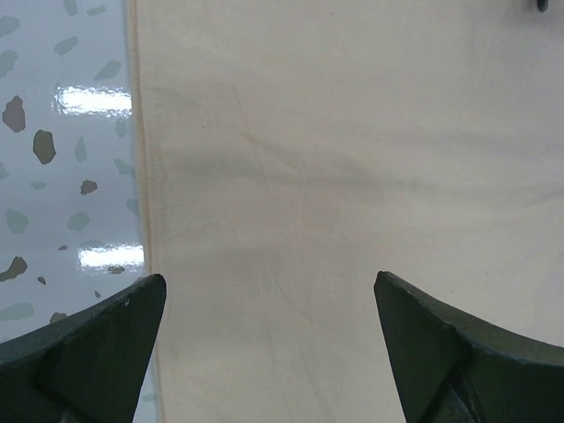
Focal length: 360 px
Q1. Depth estimate for the surface at (309, 334), please. (in cm) Just the number.
A1. 28.4

Q2. 52 centimeters — is the surface at (314, 348) closer than that to the camera? Return a boolean.
A2. True

Q3. Work out how far the surface at (174, 176) is from the camera's viewpoint. (in cm) Just the number.
A3. 24.3

Q4. What's the distance between the surface at (63, 148) and the surface at (229, 305), in cm? Just the number.
A4. 15.2

Q5. What's the camera depth reading for the surface at (63, 148), in cm? Just the number.
A5. 22.7

Q6. Between the surface at (309, 334) and the surface at (314, 348), how far is it, in cm? Just the number.
A6. 1.4

Q7. Guess how far the surface at (418, 111) is from the lens. (in cm) Just the number.
A7. 27.7

